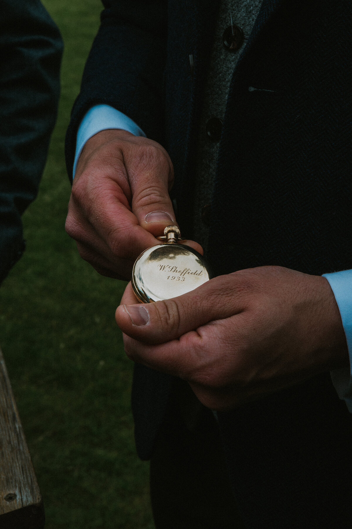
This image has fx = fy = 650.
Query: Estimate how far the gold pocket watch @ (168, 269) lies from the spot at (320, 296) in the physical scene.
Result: about 9.5 cm
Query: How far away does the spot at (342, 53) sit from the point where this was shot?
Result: about 39.3 cm
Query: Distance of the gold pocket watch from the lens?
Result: about 40.6 cm
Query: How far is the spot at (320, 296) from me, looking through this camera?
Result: about 38.1 cm
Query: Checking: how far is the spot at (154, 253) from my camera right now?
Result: about 41.4 cm
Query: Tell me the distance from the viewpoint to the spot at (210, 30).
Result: about 45.3 cm
